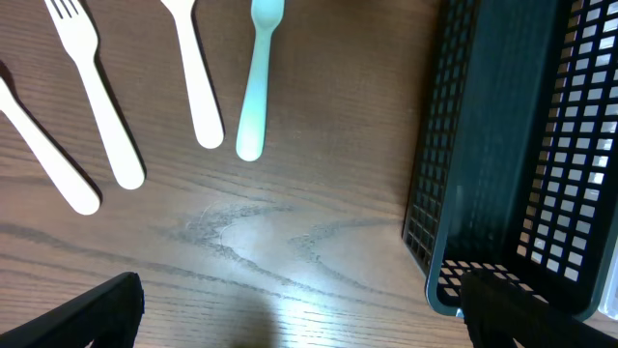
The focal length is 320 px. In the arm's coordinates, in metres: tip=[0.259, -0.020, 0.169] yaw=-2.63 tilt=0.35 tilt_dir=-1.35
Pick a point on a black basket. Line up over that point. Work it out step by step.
Black basket: at (512, 207)
Spot straight below the gripper: (288, 188)
Error right in the image ≈ 0.209 m
Error up in the image ≈ -0.019 m
Image right, in the arm's axes = (cos(yaw), sin(yaw)) = (cos(-2.63), sin(-2.63)) = (-0.872, -0.490)
Image up, in the arm's axes = (-sin(yaw), cos(yaw)) = (0.490, -0.872)
Move = error right × image right + error up × image up = 0.209 × (-0.872, -0.490) + (-0.019) × (0.490, -0.872) = (-0.192, -0.086) m
Goal = tip + move = (0.259, -0.020) + (-0.192, -0.086) = (0.067, -0.106) m
Length of the move = √((-0.192)² + (-0.086)²) = 0.210 m
Already lined up (within 0.02 m)? 0.210 ≥ 0.02, so no
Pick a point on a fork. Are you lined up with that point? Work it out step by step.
Fork: at (78, 35)
Spot straight below the gripper: (288, 188)
Error right in the image ≈ -0.162 m
Error up in the image ≈ 0.122 m
Image right, in the arm's axes = (cos(yaw), sin(yaw)) = (cos(-2.63), sin(-2.63)) = (-0.872, -0.490)
Image up, in the arm's axes = (-sin(yaw), cos(yaw)) = (0.490, -0.872)
Move = error right × image right + error up × image up = -0.162 × (-0.872, -0.490) + 0.122 × (0.490, -0.872) = (0.201, -0.027) m
Goal = tip + move = (0.259, -0.020) + (0.201, -0.027) = (0.460, -0.047) m
Length of the move = √(0.201² + (-0.027)²) = 0.203 m
Lined up (within 0.02 m)? 0.203 ≥ 0.02, so no
